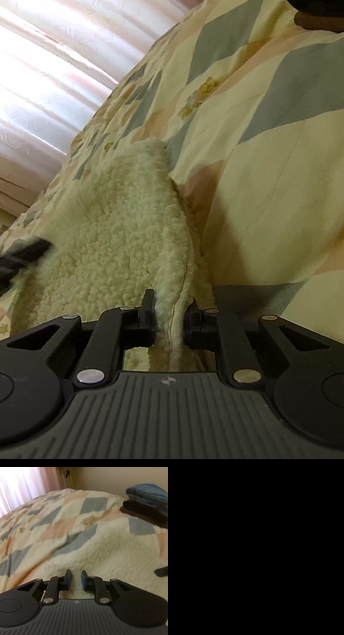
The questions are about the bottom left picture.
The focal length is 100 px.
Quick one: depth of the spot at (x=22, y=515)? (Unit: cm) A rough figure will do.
The depth is 60 centimetres.
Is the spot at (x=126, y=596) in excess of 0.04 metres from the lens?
Yes.
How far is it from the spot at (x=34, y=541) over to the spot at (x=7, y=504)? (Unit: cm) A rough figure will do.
Just about 145 centimetres.
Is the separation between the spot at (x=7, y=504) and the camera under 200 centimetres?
Yes.
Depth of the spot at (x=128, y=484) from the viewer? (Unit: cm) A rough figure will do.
109 centimetres.
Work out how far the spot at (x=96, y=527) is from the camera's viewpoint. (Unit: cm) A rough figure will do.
35 centimetres from the camera.
